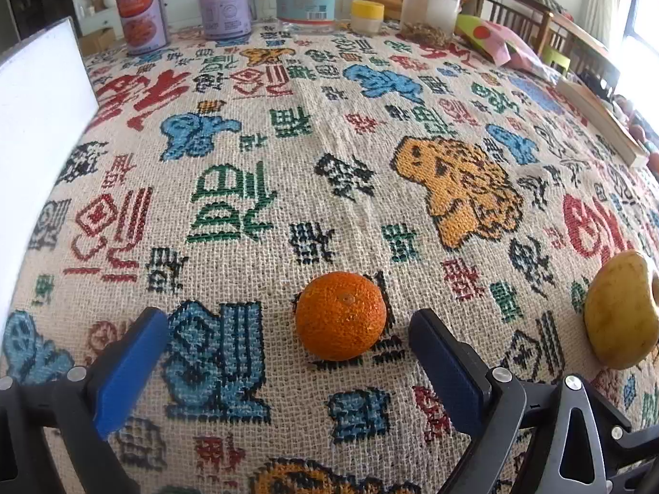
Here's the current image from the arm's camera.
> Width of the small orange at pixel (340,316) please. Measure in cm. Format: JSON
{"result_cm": 3.2}
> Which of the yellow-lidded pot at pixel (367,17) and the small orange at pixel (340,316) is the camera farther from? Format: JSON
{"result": "yellow-lidded pot"}
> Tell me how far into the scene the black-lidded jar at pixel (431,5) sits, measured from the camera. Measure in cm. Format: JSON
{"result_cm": 28.5}
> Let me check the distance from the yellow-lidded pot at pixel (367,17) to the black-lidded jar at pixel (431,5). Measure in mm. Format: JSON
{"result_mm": 98}
